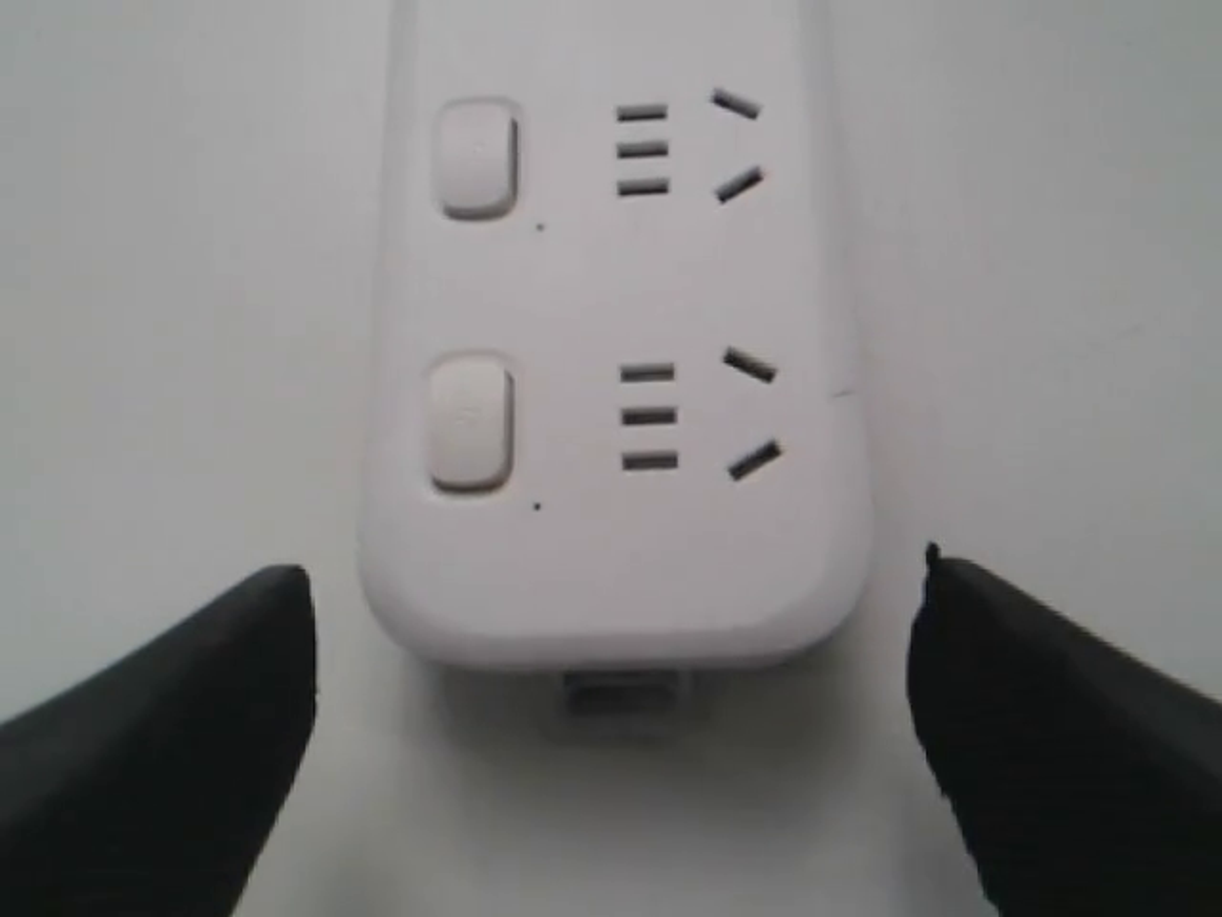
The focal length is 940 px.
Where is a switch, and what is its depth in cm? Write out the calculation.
Pixel: (478, 128)
Endpoints: (436, 159), (516, 159)
Size in the image = 516 − 436 = 80 px
Real size ≈ 1.2 cm
Distance from the camera = focal length × real size / size in the image = 940 × 1.2 / 80 = 14.1 cm
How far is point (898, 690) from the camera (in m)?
0.143
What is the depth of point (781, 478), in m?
0.118
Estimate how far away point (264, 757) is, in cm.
9.8
